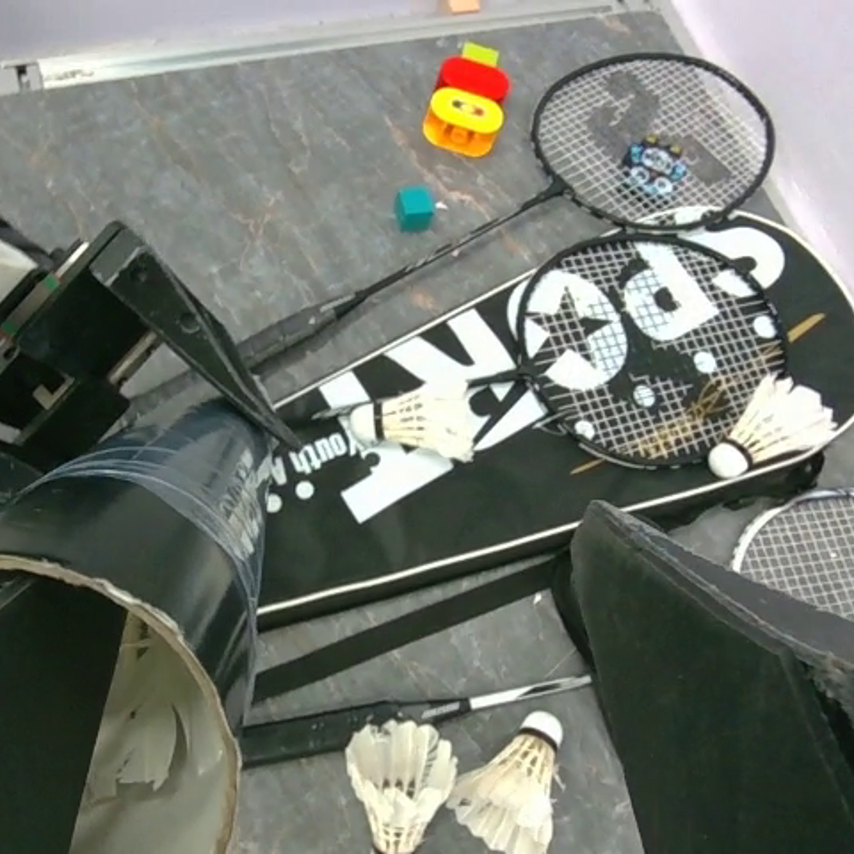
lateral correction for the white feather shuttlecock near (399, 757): right
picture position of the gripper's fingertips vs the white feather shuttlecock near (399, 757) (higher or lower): higher
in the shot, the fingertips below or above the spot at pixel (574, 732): above
